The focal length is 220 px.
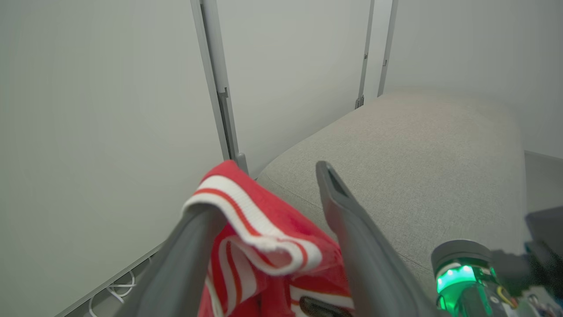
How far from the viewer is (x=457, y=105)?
82.1cm

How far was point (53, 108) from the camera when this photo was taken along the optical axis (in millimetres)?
411

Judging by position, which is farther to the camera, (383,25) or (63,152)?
(383,25)

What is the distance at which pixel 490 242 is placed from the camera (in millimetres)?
331

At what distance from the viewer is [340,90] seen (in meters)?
1.312

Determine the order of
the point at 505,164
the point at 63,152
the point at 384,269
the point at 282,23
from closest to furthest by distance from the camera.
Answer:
1. the point at 384,269
2. the point at 63,152
3. the point at 505,164
4. the point at 282,23

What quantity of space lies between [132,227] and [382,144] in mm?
747

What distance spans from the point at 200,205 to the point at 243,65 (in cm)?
73.3

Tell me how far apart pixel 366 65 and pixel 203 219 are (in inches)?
64.53

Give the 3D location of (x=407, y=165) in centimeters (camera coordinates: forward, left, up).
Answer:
(49.8, -28.9, -3.3)

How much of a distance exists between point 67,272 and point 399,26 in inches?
70.55

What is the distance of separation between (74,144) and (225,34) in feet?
1.589

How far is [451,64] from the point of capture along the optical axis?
1125 mm

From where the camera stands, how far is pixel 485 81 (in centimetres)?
104.1

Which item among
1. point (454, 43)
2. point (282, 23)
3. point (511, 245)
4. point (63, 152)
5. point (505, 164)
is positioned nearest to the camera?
point (511, 245)

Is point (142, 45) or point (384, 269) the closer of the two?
point (384, 269)

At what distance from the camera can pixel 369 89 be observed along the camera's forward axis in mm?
1539

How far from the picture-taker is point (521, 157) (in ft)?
1.799

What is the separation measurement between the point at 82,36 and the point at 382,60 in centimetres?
148.6

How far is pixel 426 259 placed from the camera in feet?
1.083

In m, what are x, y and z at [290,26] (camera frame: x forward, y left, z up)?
(0.835, -0.031, 0.490)

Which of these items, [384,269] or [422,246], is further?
[422,246]

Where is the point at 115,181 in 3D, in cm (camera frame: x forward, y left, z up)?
(53.9, 43.0, -7.6)
